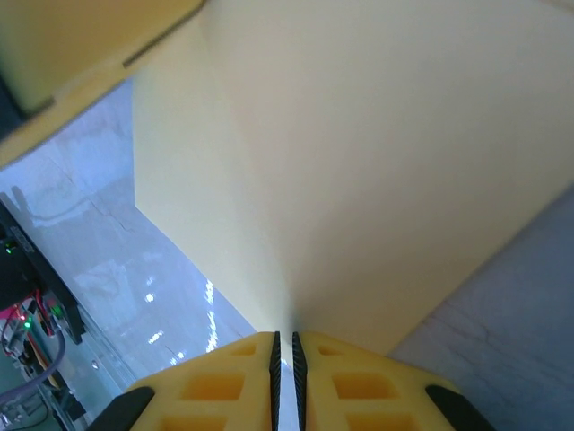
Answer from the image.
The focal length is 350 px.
(1) Quick one: pixel 421,300 or pixel 187,86, which is farther out from the camera?
Solution: The farther one is pixel 187,86.
(2) Which object has the greater depth, pixel 342,150 or pixel 57,341?
Solution: Probably pixel 57,341.
(3) From the camera, how far is pixel 227,138? A rough figure will do.
Solution: The depth is 0.08 m.
(4) distance camera pixel 353,353
A rough figure will do.
Solution: Looks like 0.08 m.
(5) Depth to pixel 130,56, please. A rough figure will do.
Solution: I'd estimate 0.06 m.
(6) If you measured straight from pixel 353,353 to pixel 187,86 with a ruler, what would you get? A rough figure will do.
Solution: Just about 0.07 m.
